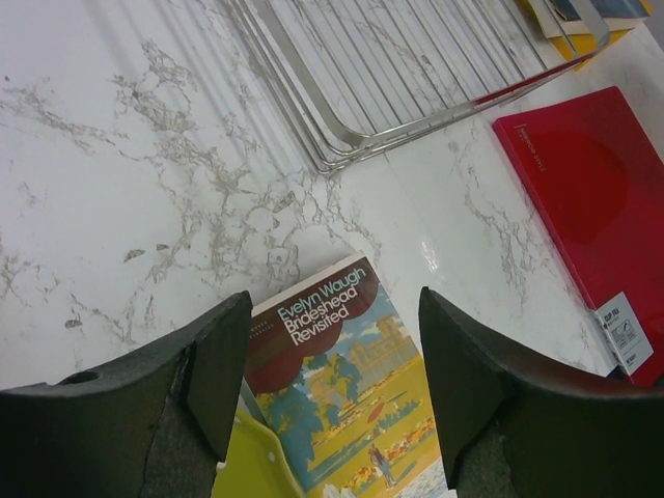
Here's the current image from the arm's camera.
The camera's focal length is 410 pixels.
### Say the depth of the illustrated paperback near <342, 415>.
298 millimeters

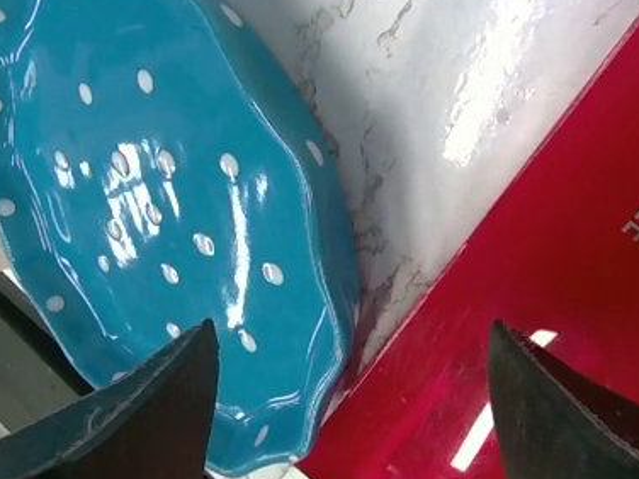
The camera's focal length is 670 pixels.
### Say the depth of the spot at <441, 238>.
177 millimeters

